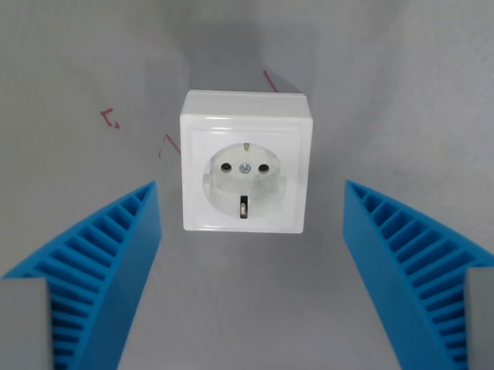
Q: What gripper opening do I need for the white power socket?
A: 5.9 centimeters wide.
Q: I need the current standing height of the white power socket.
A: I'd say 5.0 centimeters.
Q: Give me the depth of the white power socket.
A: The depth is 23.1 centimeters.
